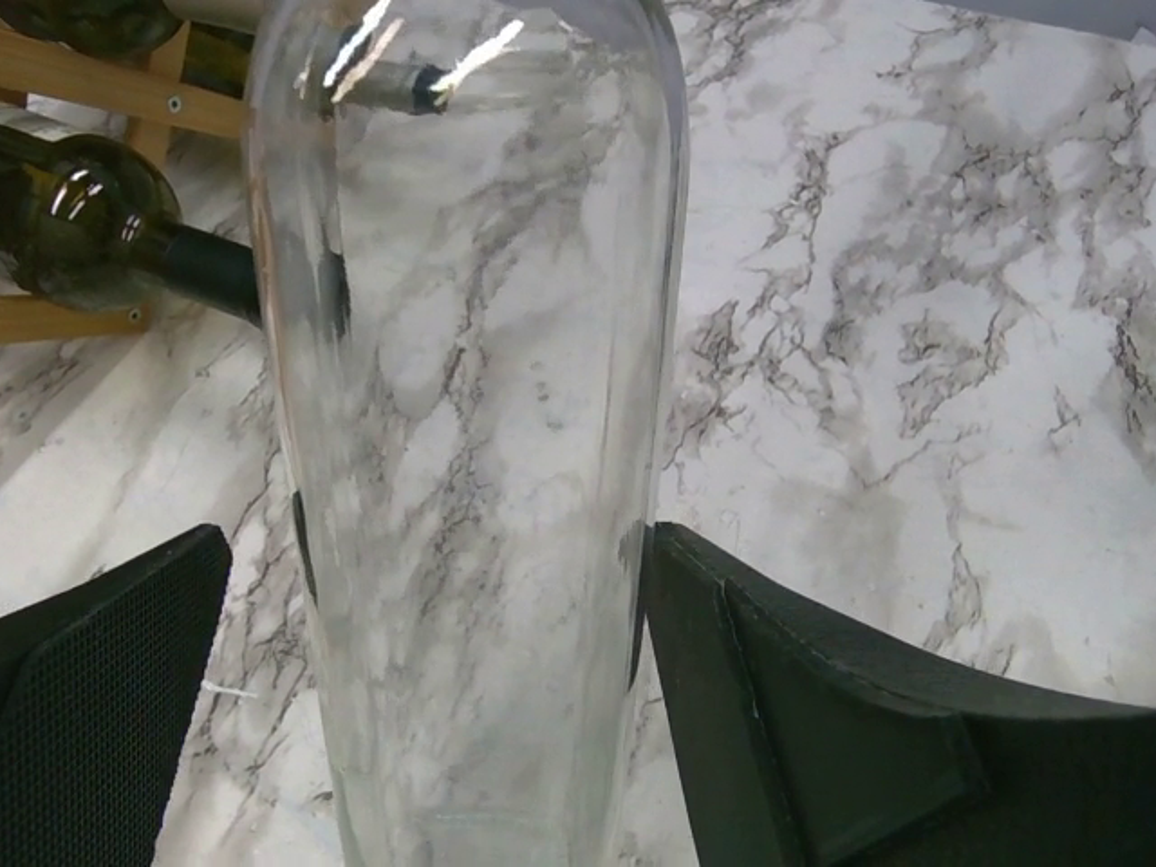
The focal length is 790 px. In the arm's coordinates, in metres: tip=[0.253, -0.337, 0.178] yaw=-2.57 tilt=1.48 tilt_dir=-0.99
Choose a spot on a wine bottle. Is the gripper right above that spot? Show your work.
Wine bottle: pixel (65, 224)
Where the gripper would land: (491, 751)
Gap right in the picture: about -0.158 m
Gap up in the picture: about 0.180 m
Picture right, in the arm's axes = (cos(yaw), sin(yaw)) = (cos(-2.57), sin(-2.57)) = (-0.841, -0.541)
Picture up, in the arm's axes = (-sin(yaw), cos(yaw)) = (0.541, -0.841)
Move = gap right * picture right + gap up * picture up = -0.158 * (-0.841, -0.541) + 0.180 * (0.541, -0.841) = (0.230, -0.066) m
New position = tip + move = (0.253, -0.337) + (0.230, -0.066) = (0.483, -0.403) m
Distance to move = sqrt(0.230^2 + (-0.066)^2) = 0.239 m
Lined up (within 0.02 m)? 0.239 >= 0.02, so no
